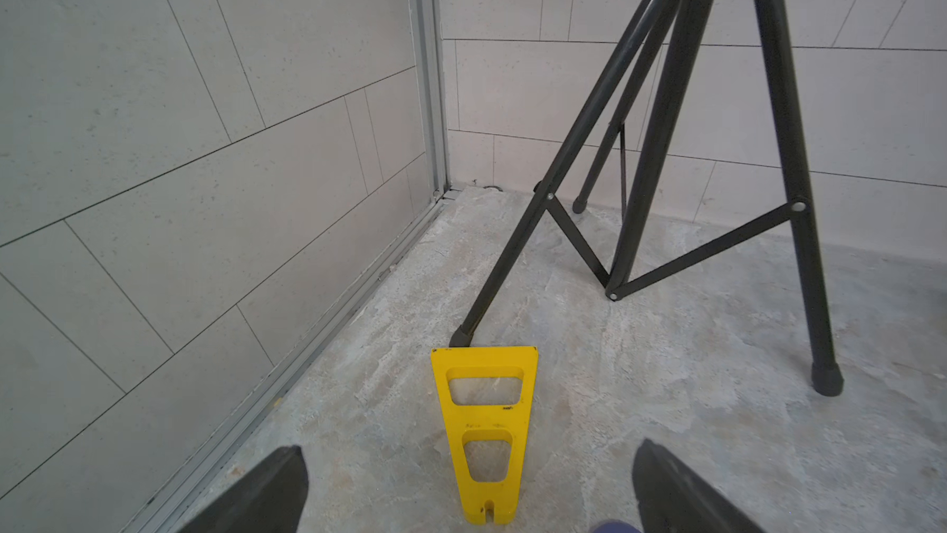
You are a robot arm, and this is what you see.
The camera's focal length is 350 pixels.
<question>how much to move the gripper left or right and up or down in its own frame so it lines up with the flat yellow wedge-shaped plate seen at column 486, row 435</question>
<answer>right 0.010 m and down 0.142 m</answer>
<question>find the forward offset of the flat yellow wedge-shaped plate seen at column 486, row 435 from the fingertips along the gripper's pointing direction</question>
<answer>0.117 m</answer>
